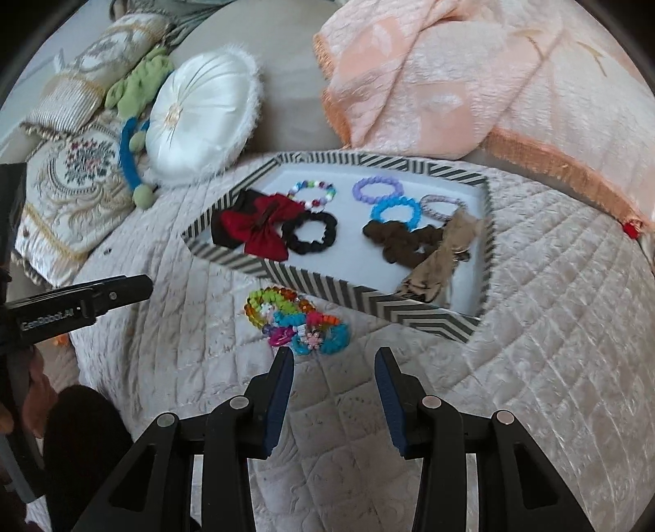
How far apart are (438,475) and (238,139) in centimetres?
55.6

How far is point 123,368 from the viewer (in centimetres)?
20.1

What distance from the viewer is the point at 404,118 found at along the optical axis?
0.36m

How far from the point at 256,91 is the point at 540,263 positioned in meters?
0.58

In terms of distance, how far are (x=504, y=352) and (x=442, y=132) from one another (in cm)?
36.3

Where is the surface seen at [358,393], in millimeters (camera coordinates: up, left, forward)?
(-69, -19, 160)

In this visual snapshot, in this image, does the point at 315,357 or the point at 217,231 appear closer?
the point at 315,357

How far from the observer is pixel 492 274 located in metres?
0.16

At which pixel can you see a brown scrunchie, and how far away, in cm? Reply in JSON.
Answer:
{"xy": [399, 242], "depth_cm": 22.0}

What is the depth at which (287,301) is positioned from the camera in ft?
0.70

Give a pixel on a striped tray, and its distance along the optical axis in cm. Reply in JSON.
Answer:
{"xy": [336, 293], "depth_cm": 19.4}

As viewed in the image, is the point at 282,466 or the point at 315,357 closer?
the point at 282,466

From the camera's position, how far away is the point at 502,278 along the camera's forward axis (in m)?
0.20

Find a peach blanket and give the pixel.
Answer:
(471, 82)

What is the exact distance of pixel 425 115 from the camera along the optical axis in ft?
1.09

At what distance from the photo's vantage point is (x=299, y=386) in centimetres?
16.9

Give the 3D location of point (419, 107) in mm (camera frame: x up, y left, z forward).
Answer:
(315, -154, 328)

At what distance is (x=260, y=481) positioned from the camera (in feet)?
0.42

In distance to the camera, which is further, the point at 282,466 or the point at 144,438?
the point at 282,466

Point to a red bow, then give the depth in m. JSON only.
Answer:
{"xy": [262, 227], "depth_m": 0.253}

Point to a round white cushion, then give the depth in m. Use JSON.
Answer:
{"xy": [201, 119], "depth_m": 0.389}

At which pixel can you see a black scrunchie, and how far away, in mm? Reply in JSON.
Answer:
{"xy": [311, 232], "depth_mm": 277}
